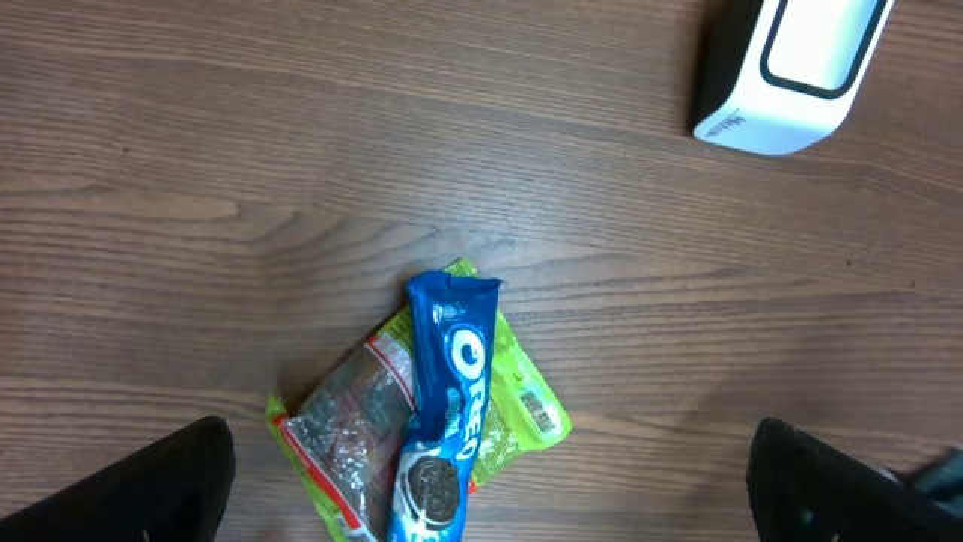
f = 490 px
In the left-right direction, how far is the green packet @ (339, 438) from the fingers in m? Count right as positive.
-0.085
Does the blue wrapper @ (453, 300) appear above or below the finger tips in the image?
above
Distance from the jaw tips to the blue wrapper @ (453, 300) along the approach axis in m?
0.181
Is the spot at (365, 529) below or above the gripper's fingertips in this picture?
below
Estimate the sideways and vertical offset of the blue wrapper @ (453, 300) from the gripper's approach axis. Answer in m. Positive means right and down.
(-0.018, 0.069)
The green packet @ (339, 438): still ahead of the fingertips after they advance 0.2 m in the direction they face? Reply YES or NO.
NO
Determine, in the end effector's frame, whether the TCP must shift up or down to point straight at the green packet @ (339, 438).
down
